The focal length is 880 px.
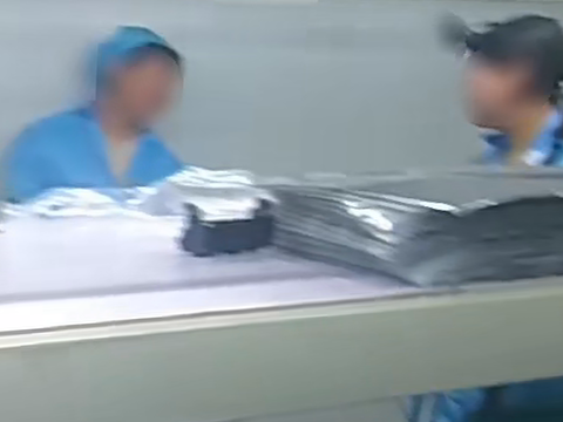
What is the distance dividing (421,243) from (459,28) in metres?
1.409

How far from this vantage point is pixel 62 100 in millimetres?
2761

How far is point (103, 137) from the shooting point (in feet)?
7.240

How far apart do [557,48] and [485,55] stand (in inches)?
7.01

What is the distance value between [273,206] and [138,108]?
1.545m

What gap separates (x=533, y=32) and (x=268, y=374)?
991 mm

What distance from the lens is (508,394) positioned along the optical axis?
1.649 m

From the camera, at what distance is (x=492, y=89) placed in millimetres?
1678

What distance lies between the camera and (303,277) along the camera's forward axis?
565 mm

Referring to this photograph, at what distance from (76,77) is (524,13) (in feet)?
4.961

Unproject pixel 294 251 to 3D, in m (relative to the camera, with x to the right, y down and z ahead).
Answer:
(0.010, 0.032, 0.671)

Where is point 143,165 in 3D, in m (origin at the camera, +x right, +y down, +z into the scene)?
(-0.356, -0.114, 2.241)

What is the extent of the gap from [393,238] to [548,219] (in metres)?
0.093

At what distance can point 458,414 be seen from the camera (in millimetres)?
1689

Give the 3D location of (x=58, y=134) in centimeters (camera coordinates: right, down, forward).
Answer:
(-58.2, -19.8, 225.2)

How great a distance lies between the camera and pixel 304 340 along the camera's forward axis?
2061 mm

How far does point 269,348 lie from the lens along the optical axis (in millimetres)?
2112

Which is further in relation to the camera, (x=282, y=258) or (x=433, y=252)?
(x=282, y=258)

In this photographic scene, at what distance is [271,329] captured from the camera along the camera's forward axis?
2.063 m
